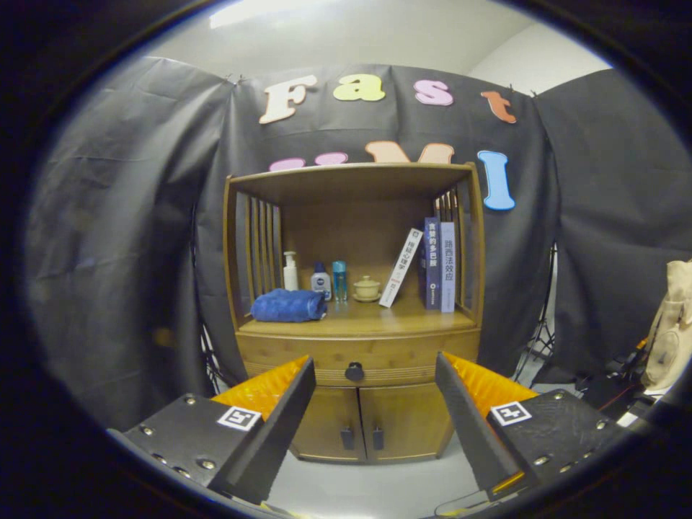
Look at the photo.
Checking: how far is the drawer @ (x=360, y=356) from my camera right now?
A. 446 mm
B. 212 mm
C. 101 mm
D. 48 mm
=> A.
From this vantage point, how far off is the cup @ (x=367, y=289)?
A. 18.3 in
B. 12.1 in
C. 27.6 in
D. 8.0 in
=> C.
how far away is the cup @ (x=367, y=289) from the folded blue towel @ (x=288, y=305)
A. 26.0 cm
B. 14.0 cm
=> A.
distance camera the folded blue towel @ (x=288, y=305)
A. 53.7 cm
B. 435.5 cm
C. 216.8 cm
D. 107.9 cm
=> A.
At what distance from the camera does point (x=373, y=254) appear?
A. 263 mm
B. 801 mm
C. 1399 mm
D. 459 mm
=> B.
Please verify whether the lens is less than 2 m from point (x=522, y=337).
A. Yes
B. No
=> A.
